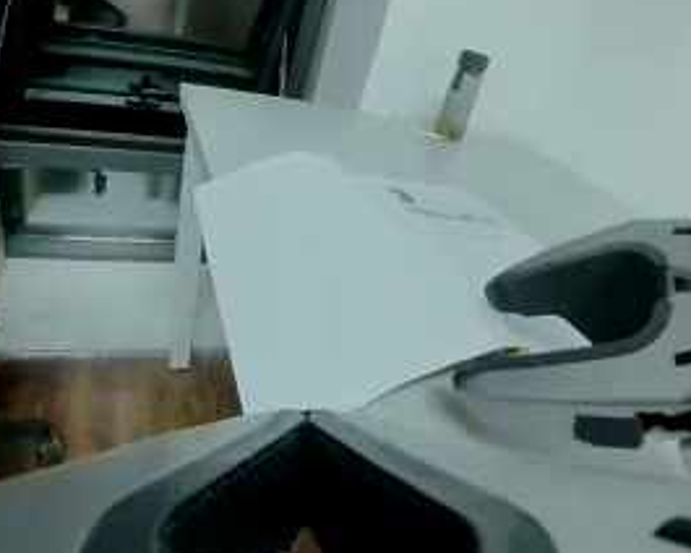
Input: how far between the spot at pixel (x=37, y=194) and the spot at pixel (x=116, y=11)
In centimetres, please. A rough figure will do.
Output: They're about 77 centimetres apart.
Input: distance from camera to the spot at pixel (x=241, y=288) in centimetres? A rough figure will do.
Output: I'd estimate 23 centimetres.
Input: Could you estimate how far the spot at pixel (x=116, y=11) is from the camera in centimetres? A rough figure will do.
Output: Roughly 116 centimetres from the viewpoint.
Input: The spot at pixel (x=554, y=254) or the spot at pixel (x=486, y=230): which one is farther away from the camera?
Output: It would be the spot at pixel (x=486, y=230).
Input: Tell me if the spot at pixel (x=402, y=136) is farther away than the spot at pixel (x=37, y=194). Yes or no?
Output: no
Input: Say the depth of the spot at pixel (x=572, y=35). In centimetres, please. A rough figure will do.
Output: It's about 95 centimetres away.
